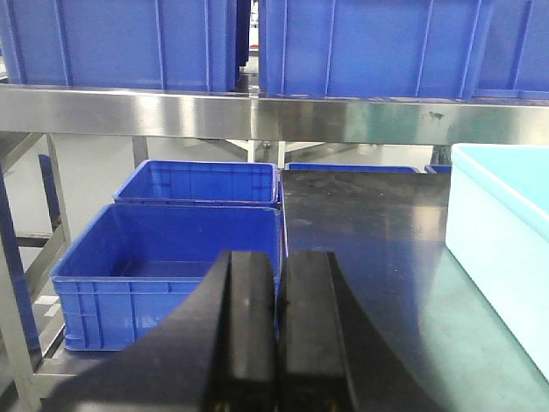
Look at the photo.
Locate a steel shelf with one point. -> (x=256, y=113)
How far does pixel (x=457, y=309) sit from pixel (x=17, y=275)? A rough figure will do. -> Around 68 cm
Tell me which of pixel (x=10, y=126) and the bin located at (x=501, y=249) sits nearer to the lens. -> The bin located at (x=501, y=249)
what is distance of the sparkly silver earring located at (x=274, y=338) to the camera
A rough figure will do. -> I don't see any sparkly silver earring in this image.
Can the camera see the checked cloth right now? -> No
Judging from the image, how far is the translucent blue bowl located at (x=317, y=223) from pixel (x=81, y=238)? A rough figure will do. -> No translucent blue bowl in view, so I can't say.
